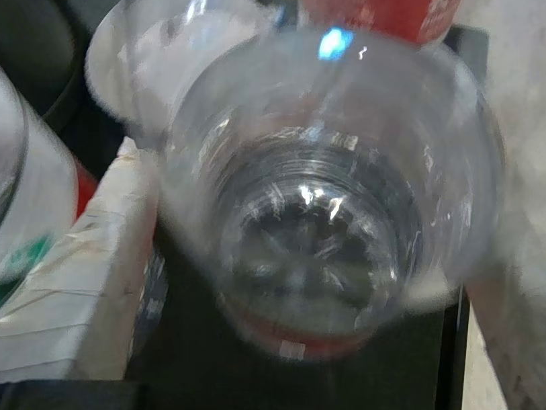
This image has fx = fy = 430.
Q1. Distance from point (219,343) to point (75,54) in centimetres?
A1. Roughly 16.6 centimetres in a straight line.

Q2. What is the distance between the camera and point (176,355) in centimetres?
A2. Close to 18.3 centimetres.

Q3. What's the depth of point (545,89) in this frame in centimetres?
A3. About 24.6 centimetres from the camera.

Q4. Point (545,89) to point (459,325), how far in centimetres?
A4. 14.9 centimetres or so.

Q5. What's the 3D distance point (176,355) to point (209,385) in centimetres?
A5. 1.8 centimetres or so.

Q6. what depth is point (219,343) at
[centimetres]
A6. The camera is 18.6 centimetres from point (219,343).

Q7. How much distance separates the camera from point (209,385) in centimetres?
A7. I'd estimate 18.0 centimetres.

